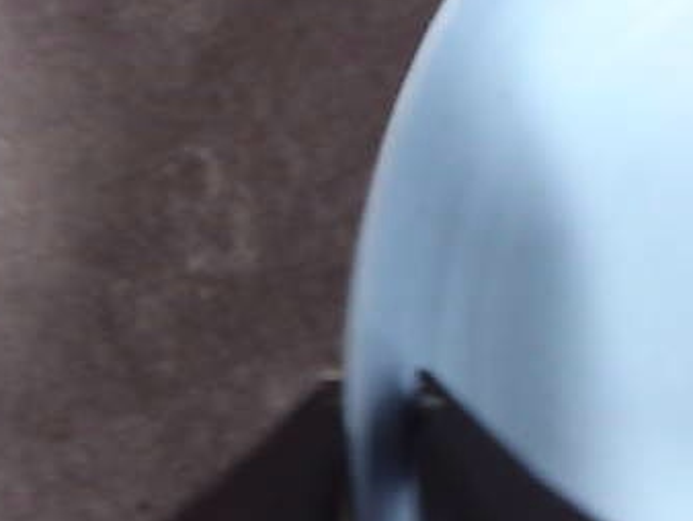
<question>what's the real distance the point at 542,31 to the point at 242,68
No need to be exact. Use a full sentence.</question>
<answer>The segment joining the point at 542,31 and the point at 242,68 has a length of 56mm.</answer>
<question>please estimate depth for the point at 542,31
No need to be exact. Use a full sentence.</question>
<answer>The point at 542,31 is at a depth of 158mm.</answer>
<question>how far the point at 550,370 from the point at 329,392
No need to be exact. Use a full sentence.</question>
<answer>The real-world distance between the point at 550,370 and the point at 329,392 is approximately 51mm.</answer>
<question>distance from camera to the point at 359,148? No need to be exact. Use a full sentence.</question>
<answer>Seen from the camera, the point at 359,148 lies at a depth of 173mm.</answer>
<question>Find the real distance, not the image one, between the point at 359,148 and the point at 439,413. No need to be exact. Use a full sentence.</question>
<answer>The direct distance between the point at 359,148 and the point at 439,413 works out to 71mm.</answer>
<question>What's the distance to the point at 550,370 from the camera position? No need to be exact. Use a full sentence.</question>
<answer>The camera depth at the point at 550,370 is 158mm.</answer>
